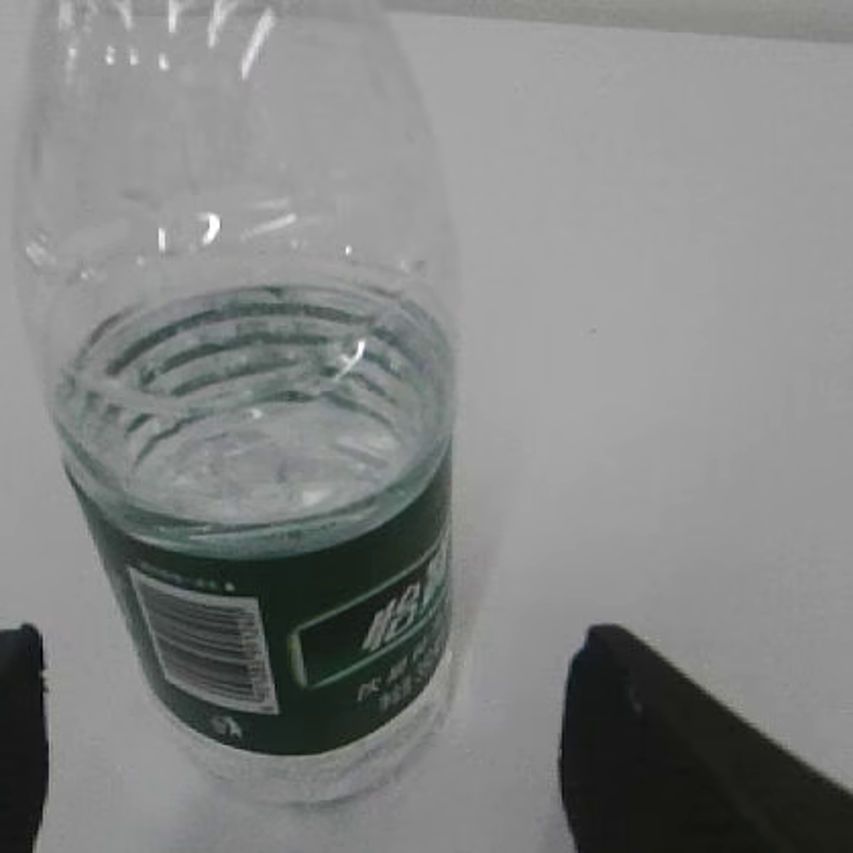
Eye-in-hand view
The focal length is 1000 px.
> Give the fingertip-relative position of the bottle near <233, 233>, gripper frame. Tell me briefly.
17 mm to the left, 2 mm up and 233 mm forward from the fingertips.
